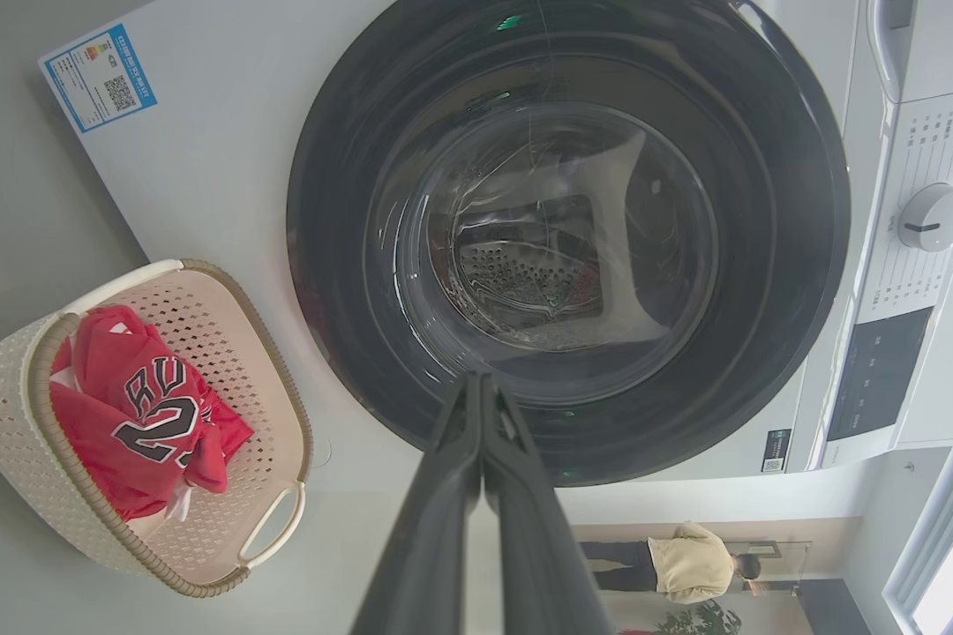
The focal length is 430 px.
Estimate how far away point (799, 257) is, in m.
0.325
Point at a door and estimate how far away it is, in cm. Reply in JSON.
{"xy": [789, 219], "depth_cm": 31.4}
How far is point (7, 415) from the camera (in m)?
0.265
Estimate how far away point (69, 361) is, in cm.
37.3
